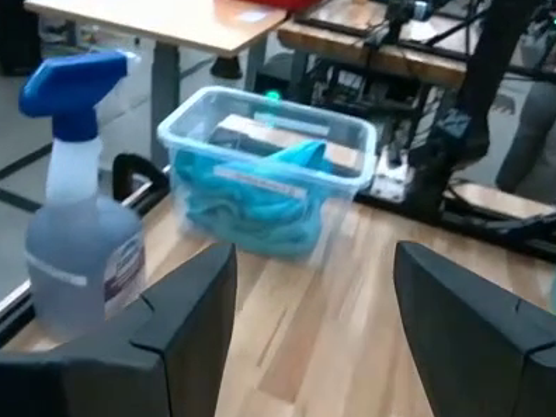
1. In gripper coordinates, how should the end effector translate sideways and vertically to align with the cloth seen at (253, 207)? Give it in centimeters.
Left 4.4 cm, down 15.9 cm.
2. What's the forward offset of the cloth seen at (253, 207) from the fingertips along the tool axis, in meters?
Around 0.415 m.
